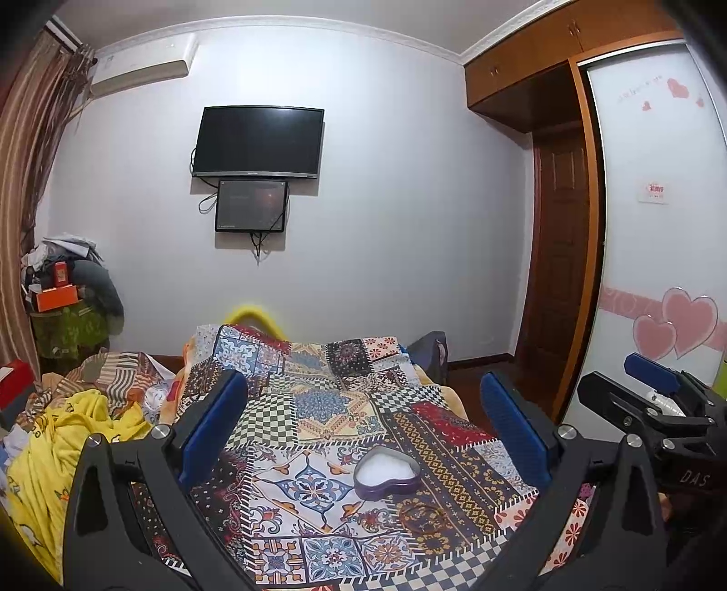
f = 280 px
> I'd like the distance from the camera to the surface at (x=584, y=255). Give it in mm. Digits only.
1478
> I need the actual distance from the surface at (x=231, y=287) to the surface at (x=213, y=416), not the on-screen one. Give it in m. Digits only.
1.582
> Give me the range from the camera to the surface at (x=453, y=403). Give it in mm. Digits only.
724
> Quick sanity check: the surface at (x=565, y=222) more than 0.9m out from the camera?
Yes.
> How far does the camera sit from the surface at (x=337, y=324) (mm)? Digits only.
1725
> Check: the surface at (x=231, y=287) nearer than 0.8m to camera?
No.
